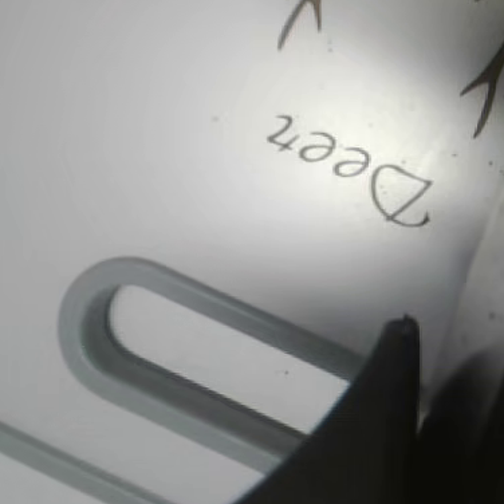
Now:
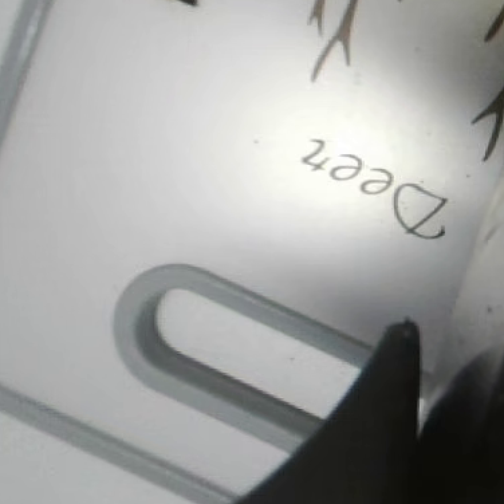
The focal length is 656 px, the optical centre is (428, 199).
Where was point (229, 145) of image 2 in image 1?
[186, 123]
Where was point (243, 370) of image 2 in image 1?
[207, 377]
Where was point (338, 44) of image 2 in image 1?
[308, 7]
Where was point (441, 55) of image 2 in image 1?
[425, 17]
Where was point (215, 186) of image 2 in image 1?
[171, 170]
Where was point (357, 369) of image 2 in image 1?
[337, 375]
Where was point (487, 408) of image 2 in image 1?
on the gripper
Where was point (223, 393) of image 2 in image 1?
[184, 402]
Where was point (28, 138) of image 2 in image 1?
out of view
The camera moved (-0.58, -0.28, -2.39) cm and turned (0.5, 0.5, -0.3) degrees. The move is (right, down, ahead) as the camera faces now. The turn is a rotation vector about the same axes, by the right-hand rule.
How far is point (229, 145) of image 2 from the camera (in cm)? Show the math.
Same point in image 1: (186, 123)
Lens distortion: small
With the camera's turn undone = (186, 123) rotated by (-0.5, -0.5, 0.3) degrees = (180, 127)
Parallax in x = 180 − 229 = -49 px
Pixels from centre = 180 − 428 = -248 px
Depth = (focal length × move right − pixels from centre × move ahead) ÷ parallax = (656 × (-0.58) − (-248) × (-2.39)) ÷ (-49) = (-380.48 − 592.72) ÷ (-49) = -973.2 ÷ (-49) = 19.9 cm
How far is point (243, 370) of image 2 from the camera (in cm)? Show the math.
Same point in image 1: (207, 377)
Lens distortion: small
With the camera's turn undone = (207, 377) rotated by (-0.5, -0.5, 0.3) degrees = (199, 383)
Parallax in x = 199 − 243 = -44 px
Pixels from centre = 199 − 428 = -229 px
Depth = (focal length × move right − pixels from centre × move ahead) ÷ parallax = (656 × (-0.58) − (-229) × (-2.39)) ÷ (-44) = (-380.48 − 547.31) ÷ (-44) = -927.79 ÷ (-44) = 21.1 cm
